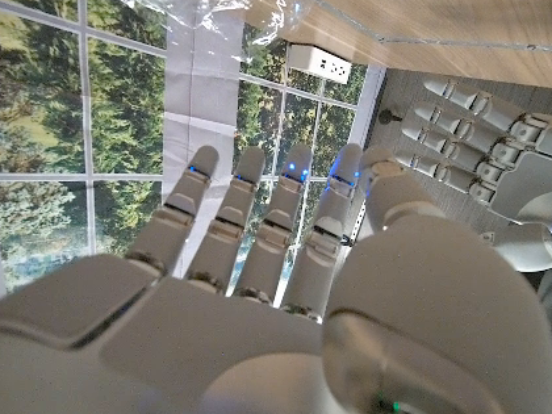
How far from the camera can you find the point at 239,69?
0.616m

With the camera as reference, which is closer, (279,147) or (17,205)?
(17,205)

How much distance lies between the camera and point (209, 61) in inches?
22.55

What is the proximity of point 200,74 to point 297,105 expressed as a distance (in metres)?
0.257

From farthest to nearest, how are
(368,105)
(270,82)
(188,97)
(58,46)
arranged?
(368,105), (270,82), (188,97), (58,46)

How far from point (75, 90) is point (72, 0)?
0.345 ft

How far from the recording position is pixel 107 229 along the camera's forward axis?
54.6 cm

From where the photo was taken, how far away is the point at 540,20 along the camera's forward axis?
0.249 metres

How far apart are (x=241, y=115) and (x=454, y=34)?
0.414 meters

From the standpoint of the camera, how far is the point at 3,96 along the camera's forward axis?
416 millimetres

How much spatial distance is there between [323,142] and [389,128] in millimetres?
1187

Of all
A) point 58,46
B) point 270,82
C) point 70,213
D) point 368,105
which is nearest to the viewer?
point 58,46

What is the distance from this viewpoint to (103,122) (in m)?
0.494

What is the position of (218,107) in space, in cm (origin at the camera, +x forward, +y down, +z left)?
(60.9, -18.4, 11.2)

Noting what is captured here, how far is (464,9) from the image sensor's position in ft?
0.890

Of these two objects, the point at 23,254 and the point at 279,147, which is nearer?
the point at 23,254

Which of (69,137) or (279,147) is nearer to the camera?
(69,137)

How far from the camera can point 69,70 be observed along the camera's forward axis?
1.477 feet

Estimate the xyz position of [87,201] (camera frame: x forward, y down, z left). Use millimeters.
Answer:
(513, -6, 314)

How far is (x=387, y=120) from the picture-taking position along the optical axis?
1.813 metres

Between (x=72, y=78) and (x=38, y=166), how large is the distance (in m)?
0.130

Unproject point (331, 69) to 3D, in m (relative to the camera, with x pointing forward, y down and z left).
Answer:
(0.672, -0.286, -0.129)

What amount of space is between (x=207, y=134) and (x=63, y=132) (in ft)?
0.761
